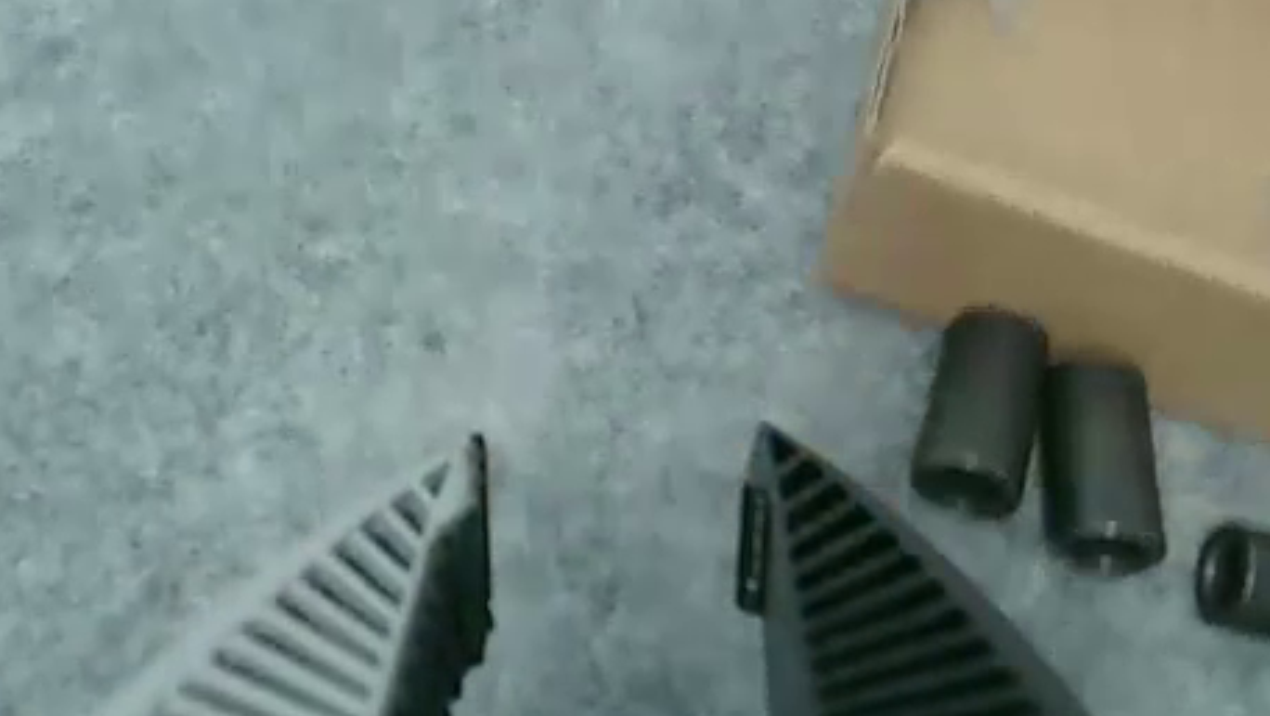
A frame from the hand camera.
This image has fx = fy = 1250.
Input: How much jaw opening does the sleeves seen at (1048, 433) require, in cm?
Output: 1.7 cm
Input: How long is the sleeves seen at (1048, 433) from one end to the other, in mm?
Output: 34 mm
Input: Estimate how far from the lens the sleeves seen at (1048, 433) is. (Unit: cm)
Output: 20.2 cm
